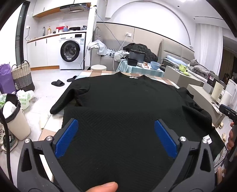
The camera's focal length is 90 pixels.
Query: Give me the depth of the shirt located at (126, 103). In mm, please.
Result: The camera is 401 mm from the shirt located at (126, 103).
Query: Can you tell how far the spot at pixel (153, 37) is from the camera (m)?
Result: Its depth is about 2.432 m.
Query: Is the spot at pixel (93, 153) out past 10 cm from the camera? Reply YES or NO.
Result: YES
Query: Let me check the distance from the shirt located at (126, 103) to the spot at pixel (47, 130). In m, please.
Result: I get 0.340 m.
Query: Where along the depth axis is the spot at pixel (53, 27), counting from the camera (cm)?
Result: The depth is 186.4 cm.
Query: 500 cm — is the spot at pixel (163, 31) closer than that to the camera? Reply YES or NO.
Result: YES
